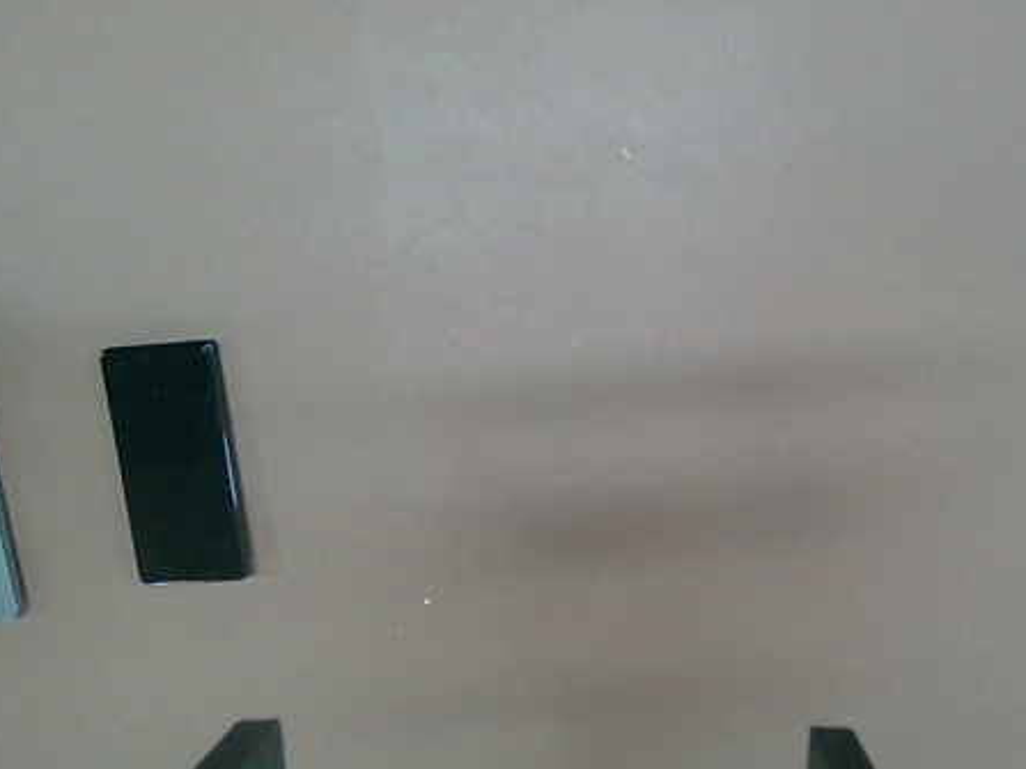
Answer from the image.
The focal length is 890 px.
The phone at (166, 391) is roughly 7.5 cm across.
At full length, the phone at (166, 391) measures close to 15.5 cm.
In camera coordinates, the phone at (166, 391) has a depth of 55.7 cm.
